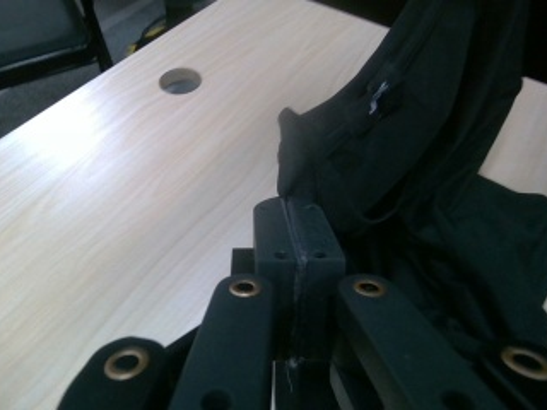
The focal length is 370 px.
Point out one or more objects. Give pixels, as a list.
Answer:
- cloth (399,146)

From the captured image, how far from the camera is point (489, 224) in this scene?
13.07 inches

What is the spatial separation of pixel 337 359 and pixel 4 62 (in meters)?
1.02

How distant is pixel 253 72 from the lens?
17.24 inches

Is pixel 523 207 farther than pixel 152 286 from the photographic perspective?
Yes

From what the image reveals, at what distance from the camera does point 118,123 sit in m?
0.38

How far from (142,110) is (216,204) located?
0.489 feet

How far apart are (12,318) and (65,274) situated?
4.6 centimetres

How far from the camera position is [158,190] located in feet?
1.09

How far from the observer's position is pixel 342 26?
508 millimetres

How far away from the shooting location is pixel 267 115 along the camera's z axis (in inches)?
15.64

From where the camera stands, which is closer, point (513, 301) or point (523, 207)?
point (513, 301)

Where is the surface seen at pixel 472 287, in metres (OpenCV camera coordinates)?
(0.151, 0.063, 0.292)

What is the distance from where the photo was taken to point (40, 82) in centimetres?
134.9

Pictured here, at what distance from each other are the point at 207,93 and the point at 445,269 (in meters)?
0.29

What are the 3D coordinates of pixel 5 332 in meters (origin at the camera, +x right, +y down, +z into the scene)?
(-0.193, 0.092, 0.251)

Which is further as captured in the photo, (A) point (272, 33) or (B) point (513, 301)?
(A) point (272, 33)

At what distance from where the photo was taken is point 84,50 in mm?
864
